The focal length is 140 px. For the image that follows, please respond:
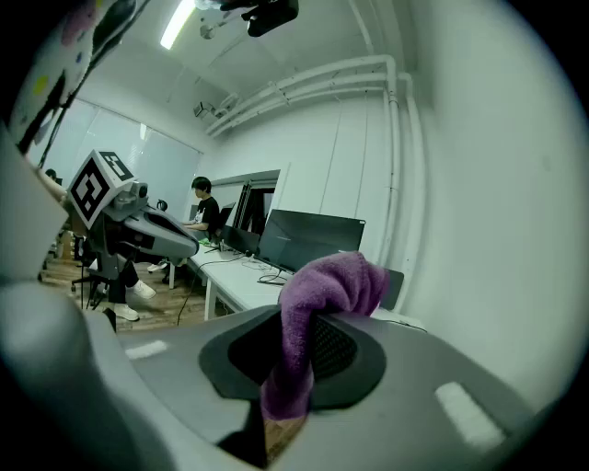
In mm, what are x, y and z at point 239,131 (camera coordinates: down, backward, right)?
(-2203, -2434, -1131)

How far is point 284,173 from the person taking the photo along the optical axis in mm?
1483

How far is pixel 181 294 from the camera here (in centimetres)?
152.8

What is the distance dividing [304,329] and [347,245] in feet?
2.023

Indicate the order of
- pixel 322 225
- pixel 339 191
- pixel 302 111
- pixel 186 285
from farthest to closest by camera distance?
pixel 186 285
pixel 302 111
pixel 339 191
pixel 322 225

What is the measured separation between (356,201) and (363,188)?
0.125 metres

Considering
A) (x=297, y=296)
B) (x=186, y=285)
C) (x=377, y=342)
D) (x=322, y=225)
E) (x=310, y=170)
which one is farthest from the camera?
(x=186, y=285)

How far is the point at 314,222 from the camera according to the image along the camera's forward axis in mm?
783

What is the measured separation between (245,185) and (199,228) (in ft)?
3.524

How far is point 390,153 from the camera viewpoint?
863 millimetres

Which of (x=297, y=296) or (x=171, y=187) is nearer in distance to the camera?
(x=297, y=296)

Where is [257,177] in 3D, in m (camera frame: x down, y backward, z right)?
(-0.838, -1.886, -0.519)

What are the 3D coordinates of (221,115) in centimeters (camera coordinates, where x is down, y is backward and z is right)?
(-243.6, -211.7, -146.1)

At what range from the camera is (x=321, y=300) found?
84mm

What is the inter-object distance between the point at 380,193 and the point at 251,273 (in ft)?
3.726

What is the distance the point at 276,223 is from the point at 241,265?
1.502 ft

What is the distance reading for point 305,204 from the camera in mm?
1307

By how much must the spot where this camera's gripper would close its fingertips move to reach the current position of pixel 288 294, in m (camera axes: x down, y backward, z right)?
(-0.010, 0.011, 0.004)

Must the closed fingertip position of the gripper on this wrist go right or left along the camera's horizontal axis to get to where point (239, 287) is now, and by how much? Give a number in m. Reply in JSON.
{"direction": "left", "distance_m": 0.268}

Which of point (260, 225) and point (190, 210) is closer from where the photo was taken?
point (260, 225)

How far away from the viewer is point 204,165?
104.17 inches

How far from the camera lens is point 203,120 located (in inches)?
88.40

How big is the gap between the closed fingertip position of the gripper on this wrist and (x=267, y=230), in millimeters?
868

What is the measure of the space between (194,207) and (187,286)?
155.1 cm

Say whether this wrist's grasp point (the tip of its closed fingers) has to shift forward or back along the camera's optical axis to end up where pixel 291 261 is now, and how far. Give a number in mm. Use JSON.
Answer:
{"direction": "forward", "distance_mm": 670}

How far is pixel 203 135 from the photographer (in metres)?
2.405
